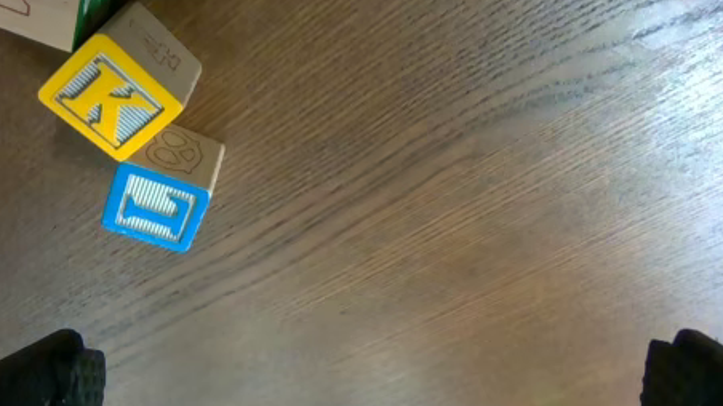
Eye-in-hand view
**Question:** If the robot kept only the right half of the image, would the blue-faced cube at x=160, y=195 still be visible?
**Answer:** no

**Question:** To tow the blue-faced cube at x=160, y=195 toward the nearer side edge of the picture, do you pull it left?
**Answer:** yes

